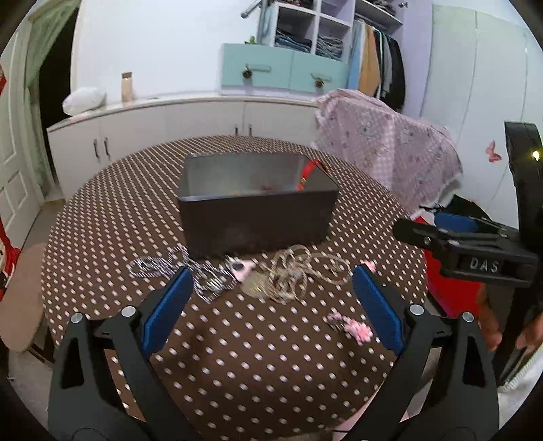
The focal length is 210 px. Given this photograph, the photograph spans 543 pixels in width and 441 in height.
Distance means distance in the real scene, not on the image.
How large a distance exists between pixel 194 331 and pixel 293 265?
10.5 cm

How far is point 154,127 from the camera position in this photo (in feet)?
2.679

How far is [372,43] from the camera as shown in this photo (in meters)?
0.858

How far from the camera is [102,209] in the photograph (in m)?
0.217

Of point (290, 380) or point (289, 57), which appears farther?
point (289, 57)

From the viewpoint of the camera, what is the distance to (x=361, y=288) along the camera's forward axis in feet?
0.302

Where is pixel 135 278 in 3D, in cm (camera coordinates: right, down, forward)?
(-12.1, 6.1, 15.0)

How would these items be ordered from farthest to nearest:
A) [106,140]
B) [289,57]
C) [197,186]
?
[289,57] → [106,140] → [197,186]

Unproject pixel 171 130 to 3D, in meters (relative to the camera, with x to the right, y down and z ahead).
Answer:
(-0.474, -0.377, 0.854)

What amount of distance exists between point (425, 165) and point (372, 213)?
84.7cm

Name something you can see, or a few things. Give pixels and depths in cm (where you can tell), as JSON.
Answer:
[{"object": "pink hair clip", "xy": [353, 327], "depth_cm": 13.5}, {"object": "round dotted table", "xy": [238, 356], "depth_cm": 11.6}, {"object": "dark metal box", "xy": [255, 217], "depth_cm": 17.1}, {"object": "silver chain", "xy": [213, 284]}, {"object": "tan cord necklace", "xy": [299, 275]}, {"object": "pink charm", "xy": [243, 266], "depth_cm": 17.7}]

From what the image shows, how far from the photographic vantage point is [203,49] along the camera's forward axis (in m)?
0.983

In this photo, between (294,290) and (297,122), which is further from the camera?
(297,122)

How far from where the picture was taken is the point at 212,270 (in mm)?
173

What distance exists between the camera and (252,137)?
1.648ft

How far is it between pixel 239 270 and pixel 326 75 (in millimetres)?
1201

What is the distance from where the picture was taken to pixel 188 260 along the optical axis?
0.177m

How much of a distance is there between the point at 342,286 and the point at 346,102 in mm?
984
